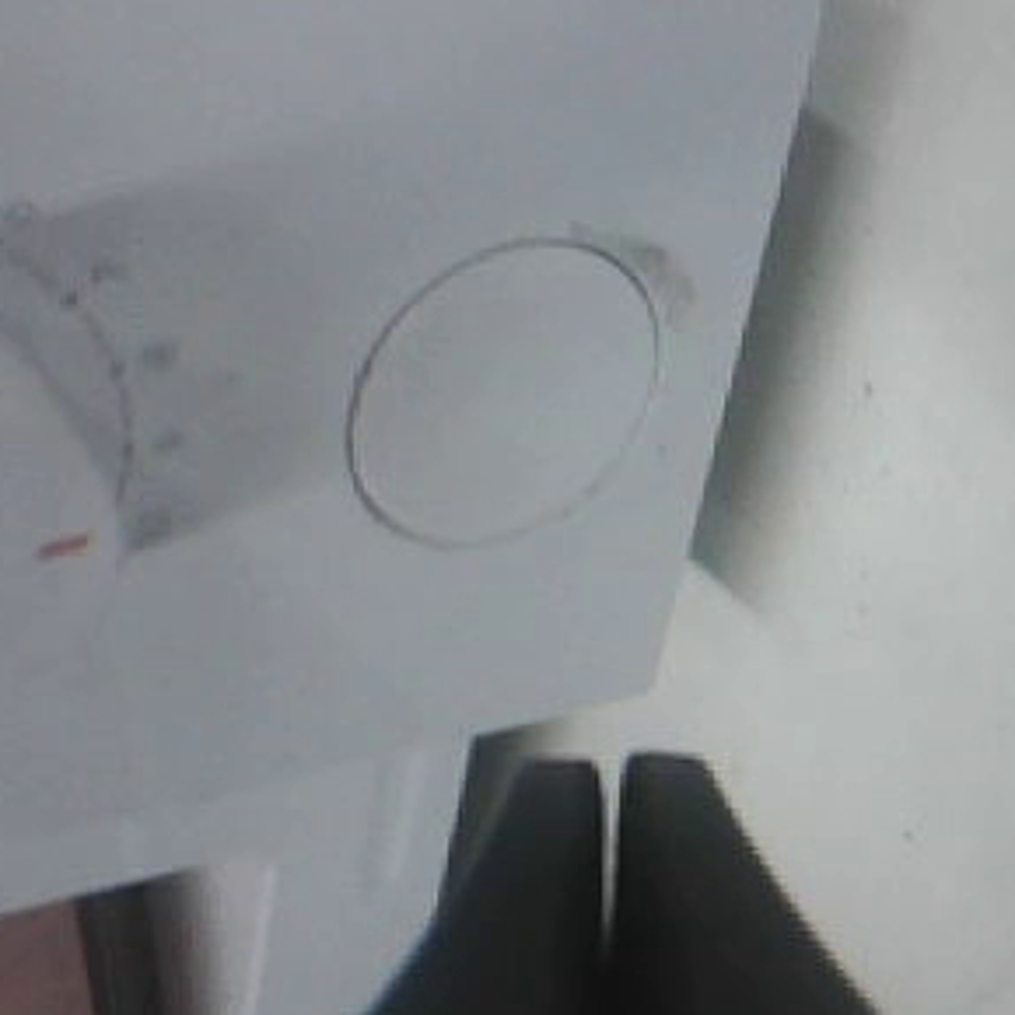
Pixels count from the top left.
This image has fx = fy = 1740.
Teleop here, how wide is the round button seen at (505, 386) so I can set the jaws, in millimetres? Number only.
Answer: 36
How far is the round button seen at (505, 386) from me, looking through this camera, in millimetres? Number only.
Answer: 177
